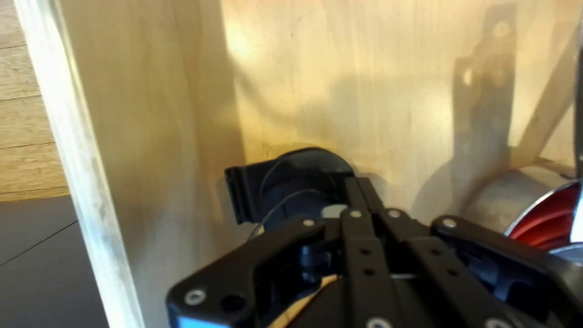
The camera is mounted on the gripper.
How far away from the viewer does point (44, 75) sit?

9.5 centimetres

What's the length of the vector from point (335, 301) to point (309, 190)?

9.0 centimetres

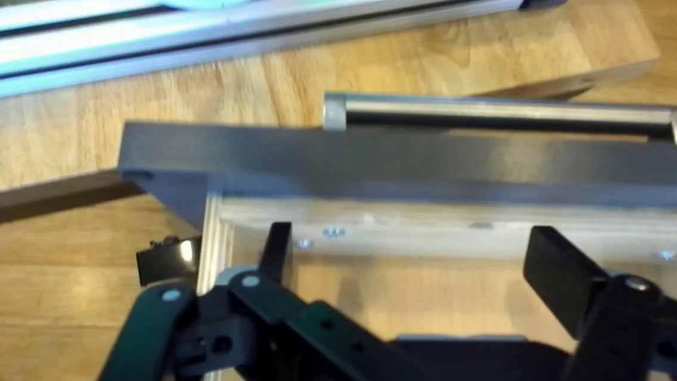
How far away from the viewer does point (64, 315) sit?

100.1 centimetres

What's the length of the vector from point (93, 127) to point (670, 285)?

34.8 centimetres

